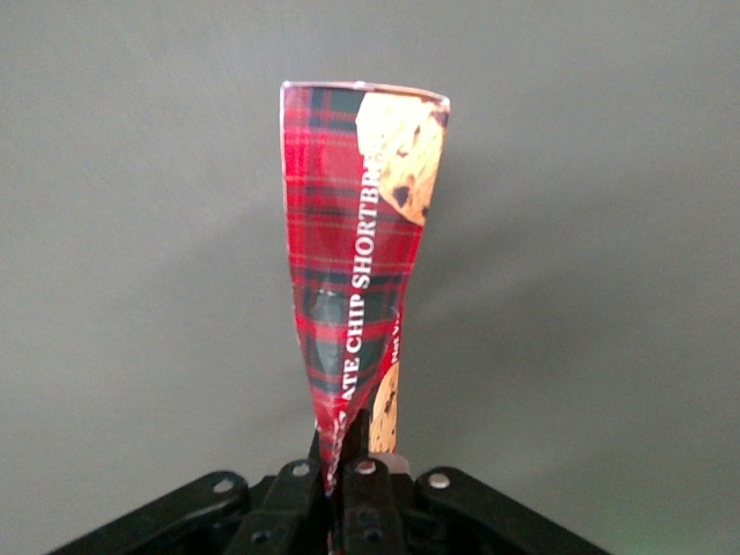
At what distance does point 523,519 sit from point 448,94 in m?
0.214

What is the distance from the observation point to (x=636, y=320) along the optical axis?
0.291 metres

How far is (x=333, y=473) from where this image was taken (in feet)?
0.405

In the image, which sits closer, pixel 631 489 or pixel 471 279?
pixel 471 279

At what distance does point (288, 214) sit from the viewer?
119 millimetres

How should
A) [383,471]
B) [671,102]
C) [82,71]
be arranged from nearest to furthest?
[383,471] < [82,71] < [671,102]

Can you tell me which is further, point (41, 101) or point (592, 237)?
point (592, 237)

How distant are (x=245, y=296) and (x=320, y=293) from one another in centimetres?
16.2

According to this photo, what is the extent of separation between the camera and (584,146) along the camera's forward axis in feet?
0.842

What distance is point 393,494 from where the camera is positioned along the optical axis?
10.5 cm

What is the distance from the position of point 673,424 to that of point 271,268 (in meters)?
0.298

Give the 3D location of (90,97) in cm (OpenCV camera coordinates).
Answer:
(-14.7, -9.7, 23.2)

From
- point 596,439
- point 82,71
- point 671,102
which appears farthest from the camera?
point 596,439

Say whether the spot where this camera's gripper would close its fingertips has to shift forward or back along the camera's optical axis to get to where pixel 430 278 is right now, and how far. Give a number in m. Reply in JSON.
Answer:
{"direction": "forward", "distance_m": 0.108}

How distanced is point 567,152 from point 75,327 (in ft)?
1.003

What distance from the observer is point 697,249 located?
28.0 cm

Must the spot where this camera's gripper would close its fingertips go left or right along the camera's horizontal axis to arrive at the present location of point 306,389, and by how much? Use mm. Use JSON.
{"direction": "left", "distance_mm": 30}

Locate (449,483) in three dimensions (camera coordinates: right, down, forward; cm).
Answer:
(1.8, 4.8, 10.6)

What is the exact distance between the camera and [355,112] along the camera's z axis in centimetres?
10.6

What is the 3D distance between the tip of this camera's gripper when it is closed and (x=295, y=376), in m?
0.125

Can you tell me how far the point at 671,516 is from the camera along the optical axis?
33.8 cm

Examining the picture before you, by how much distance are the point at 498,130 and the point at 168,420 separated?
268 millimetres

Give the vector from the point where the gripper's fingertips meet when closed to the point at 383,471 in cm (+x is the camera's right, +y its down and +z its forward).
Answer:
(1.5, -0.4, -4.8)

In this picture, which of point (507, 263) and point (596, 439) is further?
point (596, 439)

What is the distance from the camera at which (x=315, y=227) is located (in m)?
0.114

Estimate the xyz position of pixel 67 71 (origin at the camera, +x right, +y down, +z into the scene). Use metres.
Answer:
(-0.156, -0.108, 0.228)

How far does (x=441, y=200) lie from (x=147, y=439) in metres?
0.239
